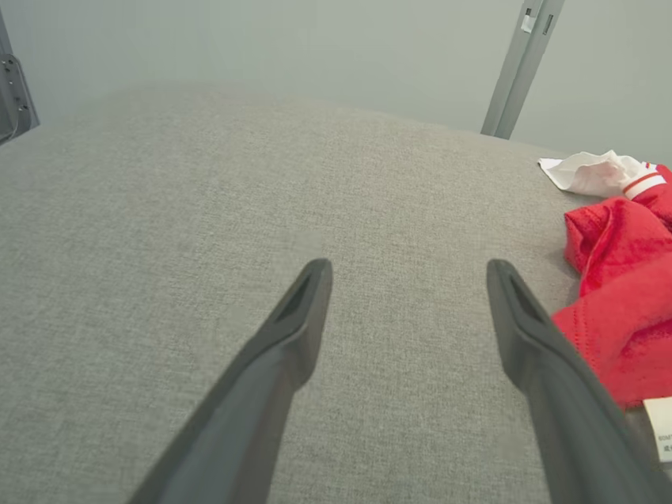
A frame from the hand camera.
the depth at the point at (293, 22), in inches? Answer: 28.7 in
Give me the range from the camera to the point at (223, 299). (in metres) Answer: 0.228 m
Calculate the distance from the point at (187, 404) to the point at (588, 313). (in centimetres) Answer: 20.7 cm
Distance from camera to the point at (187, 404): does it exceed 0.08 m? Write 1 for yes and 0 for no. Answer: 1
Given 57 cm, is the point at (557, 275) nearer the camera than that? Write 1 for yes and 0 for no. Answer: 1
